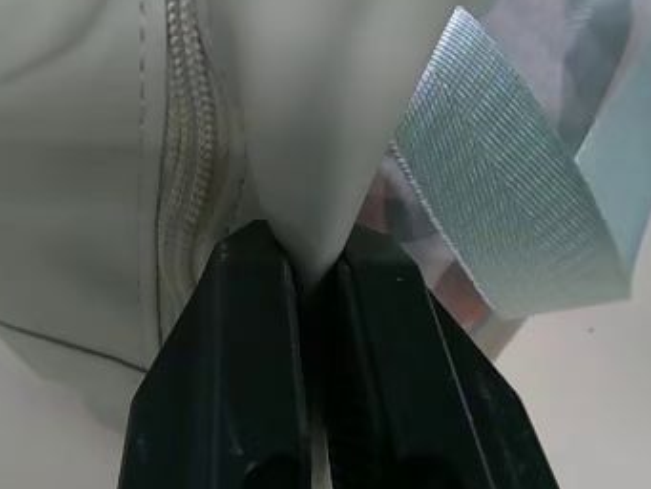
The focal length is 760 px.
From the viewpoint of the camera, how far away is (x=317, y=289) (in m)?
0.088

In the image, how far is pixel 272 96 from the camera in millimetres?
82

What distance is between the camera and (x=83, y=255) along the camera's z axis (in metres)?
0.107

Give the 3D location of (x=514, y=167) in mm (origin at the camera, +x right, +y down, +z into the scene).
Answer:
(25, -11, 105)

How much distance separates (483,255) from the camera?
114 mm

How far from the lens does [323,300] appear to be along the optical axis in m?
0.088

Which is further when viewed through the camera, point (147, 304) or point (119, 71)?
point (147, 304)

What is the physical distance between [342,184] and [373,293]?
13 millimetres

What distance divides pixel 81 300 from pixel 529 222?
6.8 cm

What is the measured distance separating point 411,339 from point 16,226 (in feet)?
0.206

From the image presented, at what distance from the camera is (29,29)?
9.3 cm

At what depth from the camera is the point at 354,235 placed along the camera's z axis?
0.089m

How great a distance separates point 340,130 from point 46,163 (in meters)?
0.043

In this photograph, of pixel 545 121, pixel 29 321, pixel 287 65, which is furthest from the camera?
pixel 29 321

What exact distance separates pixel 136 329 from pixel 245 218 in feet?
0.114

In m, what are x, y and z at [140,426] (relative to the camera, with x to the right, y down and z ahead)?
(-0.016, 0.016, 0.066)

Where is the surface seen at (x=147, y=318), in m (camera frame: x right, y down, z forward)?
(-0.027, 0.011, 0.115)

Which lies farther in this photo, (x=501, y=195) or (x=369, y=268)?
(x=501, y=195)

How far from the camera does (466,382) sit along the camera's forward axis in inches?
2.75

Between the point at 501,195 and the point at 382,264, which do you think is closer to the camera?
the point at 382,264

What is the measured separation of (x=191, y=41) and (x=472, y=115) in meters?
0.037

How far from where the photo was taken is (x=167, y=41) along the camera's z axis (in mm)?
90

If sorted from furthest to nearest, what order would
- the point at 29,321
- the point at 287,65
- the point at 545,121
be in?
the point at 29,321
the point at 545,121
the point at 287,65
